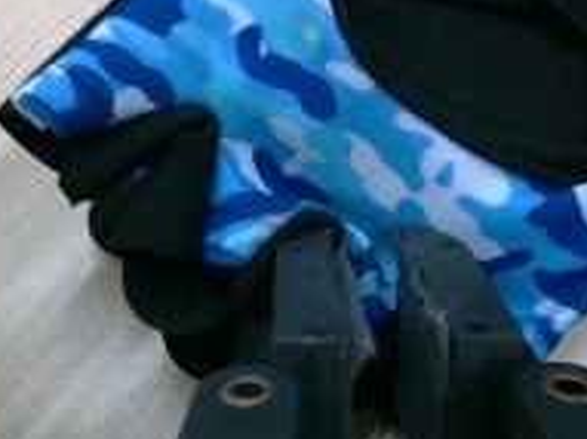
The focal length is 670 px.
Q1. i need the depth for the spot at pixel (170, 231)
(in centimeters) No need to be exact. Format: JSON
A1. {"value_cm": 9}

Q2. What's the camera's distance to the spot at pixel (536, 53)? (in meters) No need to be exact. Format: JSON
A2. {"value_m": 0.10}

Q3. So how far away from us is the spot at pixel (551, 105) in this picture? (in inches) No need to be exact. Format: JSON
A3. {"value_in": 4}

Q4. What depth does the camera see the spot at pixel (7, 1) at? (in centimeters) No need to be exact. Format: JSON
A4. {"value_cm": 15}

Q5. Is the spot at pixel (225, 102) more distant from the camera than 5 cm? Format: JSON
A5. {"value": true}

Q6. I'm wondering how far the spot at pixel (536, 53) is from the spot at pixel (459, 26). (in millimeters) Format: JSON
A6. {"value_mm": 13}

